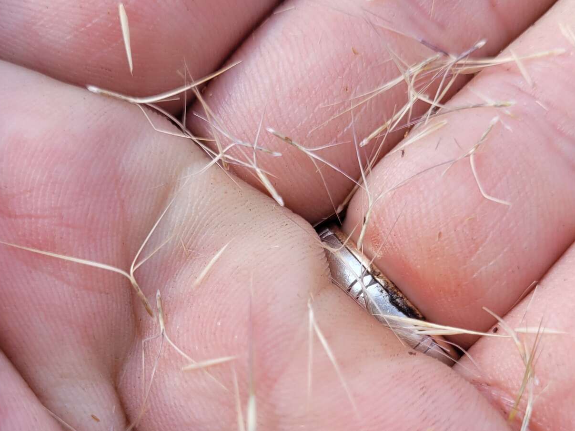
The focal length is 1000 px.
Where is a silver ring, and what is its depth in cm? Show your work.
Pixel: (377, 293)
Edge pixels: (317, 228), (444, 362)
Span in pixels = √((444 − 317)² + (362 − 228)²) = 185 px
Real span ≈ 2.0 cm
Depth = focal length × real span ÷ span in pixels = 1000 × 2.0 ÷ 185 = 10.8 cm
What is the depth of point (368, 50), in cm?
10.9
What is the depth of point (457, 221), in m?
0.105
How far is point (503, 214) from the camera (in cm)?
10.5
